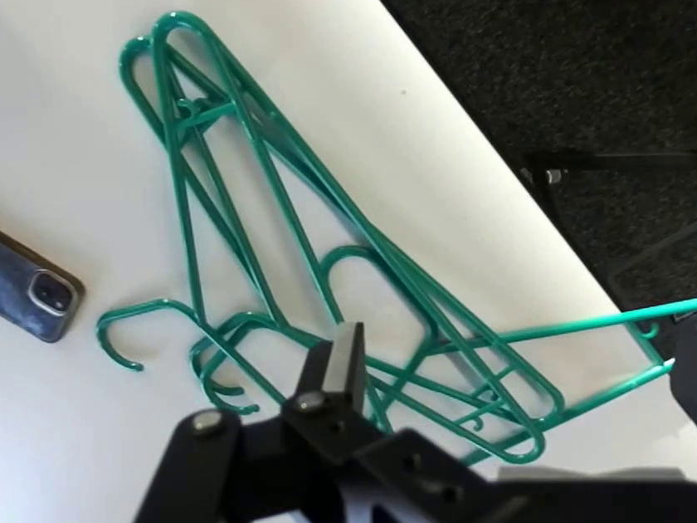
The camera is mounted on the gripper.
How much distance lies between the spot at pixel column 245, row 317 and the spot at pixel column 156, row 388, point to point in millimeters? Answer: 135
Estimate depth: the counter at column 395, row 158. Measure in millimeters. Answer: 396
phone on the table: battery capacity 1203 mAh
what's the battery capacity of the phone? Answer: The phone's battery capacity is 1203 mAh.
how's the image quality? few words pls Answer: Bright, slightly soft, white areas washed out
So how far is the counter at column 395, row 158 from the spot at pixel column 605, row 443 in millimeters? Answer: 307
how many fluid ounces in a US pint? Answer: There are 16 US fluid ounces in a US pint.
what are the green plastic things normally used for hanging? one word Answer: Clothes
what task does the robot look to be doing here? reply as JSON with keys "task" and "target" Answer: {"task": "picking up or sorting from a pile", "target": "green plastic hangers"}
Could you work out the distance between the spot at pixel column 429, row 317 and the spot at pixel column 631, row 235 in millimeters? Answer: 900
